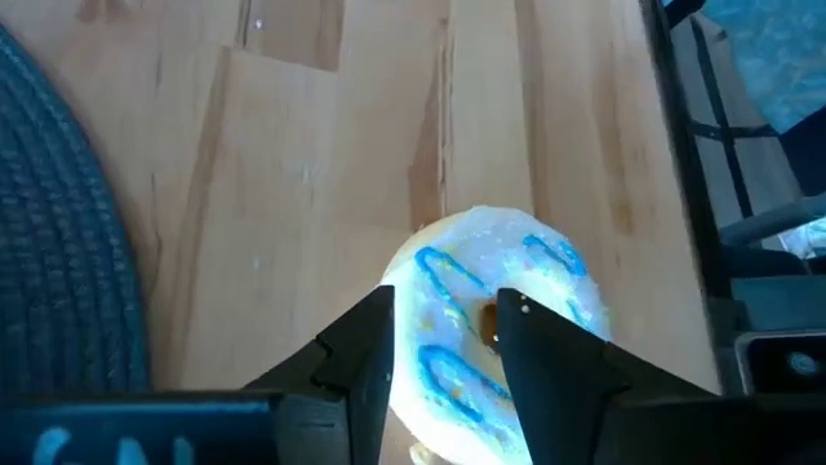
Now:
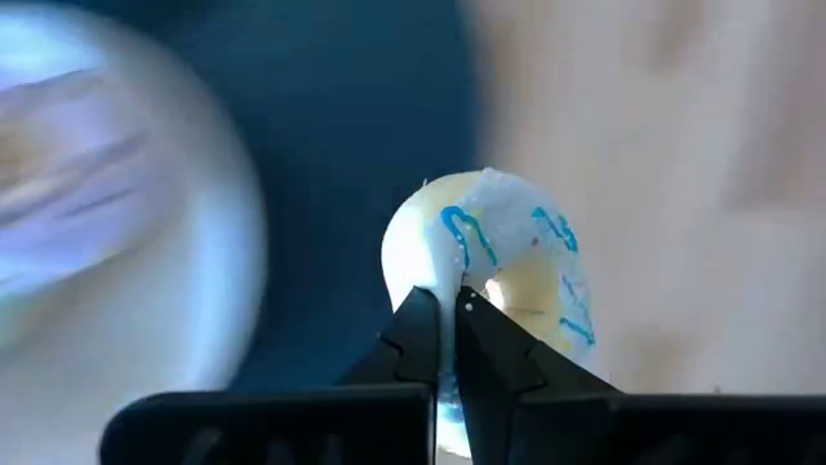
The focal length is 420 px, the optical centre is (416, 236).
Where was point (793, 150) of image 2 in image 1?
[604, 284]
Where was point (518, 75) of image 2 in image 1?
[232, 269]
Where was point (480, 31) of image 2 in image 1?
[160, 214]
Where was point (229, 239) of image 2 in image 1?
out of view
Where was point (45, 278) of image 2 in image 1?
out of view
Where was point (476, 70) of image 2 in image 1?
[158, 275]
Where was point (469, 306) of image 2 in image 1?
on the gripper
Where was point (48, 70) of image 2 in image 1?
out of view
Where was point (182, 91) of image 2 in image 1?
out of view
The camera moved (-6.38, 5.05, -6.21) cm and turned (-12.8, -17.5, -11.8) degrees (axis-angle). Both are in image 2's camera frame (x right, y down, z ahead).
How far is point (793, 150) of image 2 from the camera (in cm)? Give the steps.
In image 1: (604, 284)
Lens distortion: small
With the camera's turn undone = (604, 284) rotated by (12.8, 17.5, 11.8) degrees = (777, 250)
Shift in y = 250 - 150 = 100 px
Pixels from centre = 250 - 236 = 14 px
Depth = (focal length × move down - pixels from centre × move ahead) / shift = (420 × 5.05 - 14 × (-6.21)) / 100 = (2121 - (-86.94)) / 100 = 2207.94 / 100 = 22.1 cm
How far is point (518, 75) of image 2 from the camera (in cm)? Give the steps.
In image 1: (232, 269)
Lens distortion: small
With the camera's turn undone = (232, 269) rotated by (12.8, 17.5, 11.8) degrees = (375, 152)
Shift in x = 375 - 518 = -143 px
Pixels from centre = 375 - 416 = -41 px
Depth = (focal length × move right - pixels from centre × move ahead) / shift = (420 × (-6.38) - (-41) × (-6.21)) / (-143) = (-2679.6 - 254.61) / (-143) = -2934.21 / (-143) = 20.5 cm
